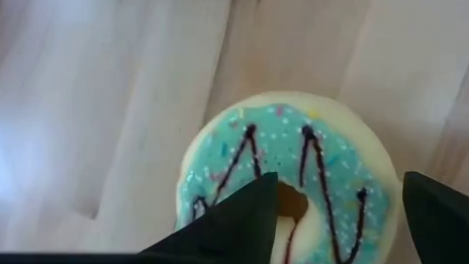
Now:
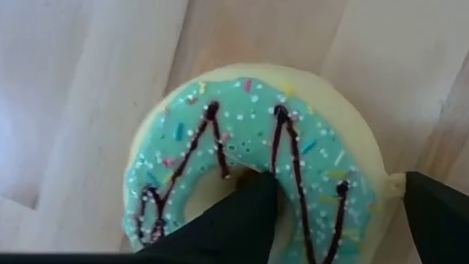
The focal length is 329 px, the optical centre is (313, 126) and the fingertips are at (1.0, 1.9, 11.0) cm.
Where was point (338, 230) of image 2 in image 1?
[359, 230]
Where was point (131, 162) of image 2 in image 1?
[183, 176]
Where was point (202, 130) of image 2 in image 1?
[242, 148]
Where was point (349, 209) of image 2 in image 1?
[367, 212]
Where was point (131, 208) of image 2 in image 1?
[184, 215]
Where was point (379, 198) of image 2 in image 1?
[393, 202]
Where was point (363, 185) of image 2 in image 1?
[379, 191]
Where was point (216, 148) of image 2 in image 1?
[253, 162]
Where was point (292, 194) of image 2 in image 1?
[320, 201]
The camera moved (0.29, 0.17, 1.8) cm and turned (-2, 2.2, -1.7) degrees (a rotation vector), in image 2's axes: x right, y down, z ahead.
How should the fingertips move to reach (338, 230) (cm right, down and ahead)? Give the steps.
Same point in image 1: (359, 230)
Lens distortion: small, but there's too little parallax to triangulate reliably
Depth by eye ~ 9.1 cm
Right of the camera = (x - centre x) * depth / focal length = (338 - 313) * 9.1 / 329 = 0.7 cm
Down from the camera = (y - centre y) * depth / focal length = (230 - 126) * 9.1 / 329 = 2.9 cm
Offset = (right, down, depth) - fingertips = (0.7, 2.9, 9.1) - (1.0, 1.9, 11.0) = (-0.3, 1.0, -1.9) cm
If I closed now, would that point be between the fingertips? yes
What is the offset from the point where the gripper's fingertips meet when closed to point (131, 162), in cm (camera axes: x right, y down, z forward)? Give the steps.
Same point in image 1: (183, 176)
Lens distortion: small
With the camera's turn undone = (183, 176) rotated by (2, -2.2, 1.7) degrees = (168, 161)
Disparity in x = 168 - 131 = 37 px
Pixels from centre = 168 - 313 = -145 px
Depth = (focal length * move right - pixels from centre * move ahead) / disparity = (329 * 0.29 - (-145) * 1.8) / 37 = (95.41 - (-261)) / 37 = 356.41 / 37 = 9.6 cm
Right of the camera = (x - centre x) * depth / focal length = (131 - 313) * 9.6 / 329 = -5.3 cm
Down from the camera = (y - centre y) * depth / focal length = (162 - 126) * 9.6 / 329 = 1.1 cm
Offset = (right, down, depth) - fingertips = (-5.3, 1.1, 9.6) - (1.0, 1.9, 11.0) = (-6.3, -0.8, -1.4) cm
If I closed now, would that point be between the fingertips? no
